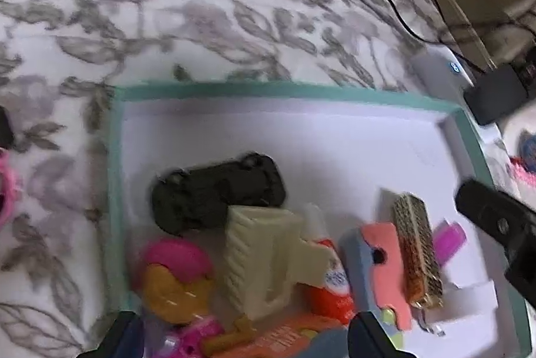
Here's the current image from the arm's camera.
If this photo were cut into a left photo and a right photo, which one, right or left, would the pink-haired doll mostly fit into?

Left

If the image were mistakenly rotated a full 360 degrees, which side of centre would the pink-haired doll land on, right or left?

Left

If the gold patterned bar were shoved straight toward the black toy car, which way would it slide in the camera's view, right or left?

Left

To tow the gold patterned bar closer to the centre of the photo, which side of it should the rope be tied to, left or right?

Left

